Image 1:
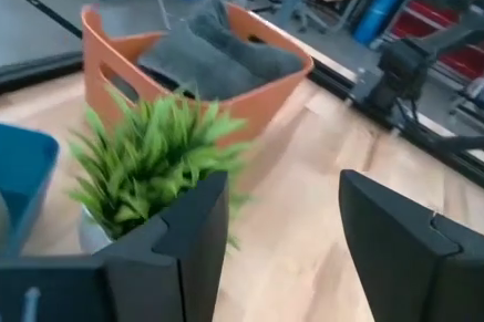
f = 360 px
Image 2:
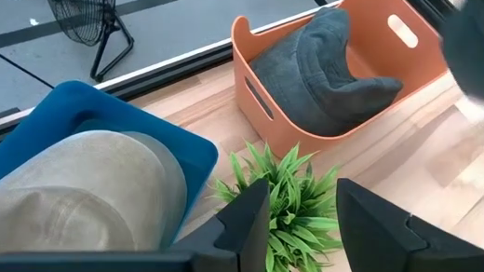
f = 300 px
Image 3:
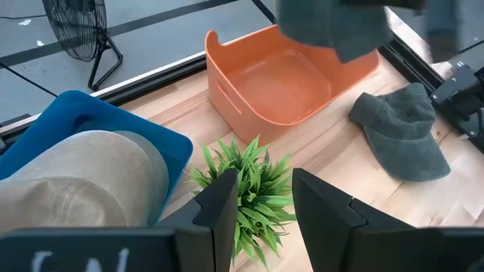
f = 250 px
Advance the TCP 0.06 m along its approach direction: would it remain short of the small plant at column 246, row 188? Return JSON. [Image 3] {"result": true}
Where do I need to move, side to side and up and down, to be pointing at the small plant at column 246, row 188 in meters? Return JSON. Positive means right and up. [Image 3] {"right_m": -0.008, "up_m": -0.078}
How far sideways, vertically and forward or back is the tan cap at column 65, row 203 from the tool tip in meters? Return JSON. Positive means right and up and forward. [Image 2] {"right_m": -0.164, "up_m": -0.060, "forward_m": 0.091}
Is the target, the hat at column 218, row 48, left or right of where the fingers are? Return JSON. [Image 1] {"result": "left"}
